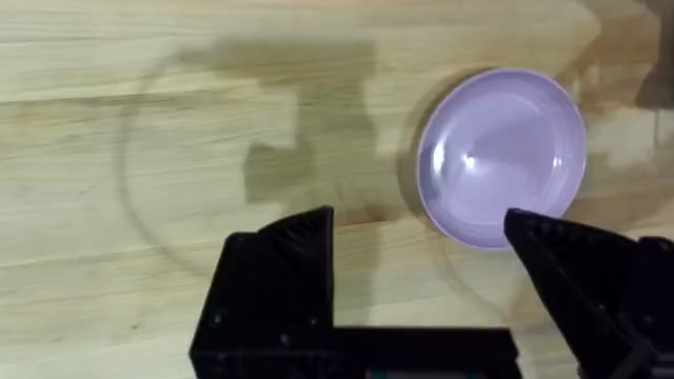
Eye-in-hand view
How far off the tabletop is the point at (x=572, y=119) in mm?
It's 16 mm up.

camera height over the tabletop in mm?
The camera is at 359 mm.

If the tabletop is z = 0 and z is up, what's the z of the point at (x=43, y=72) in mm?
Its height is 0 mm.

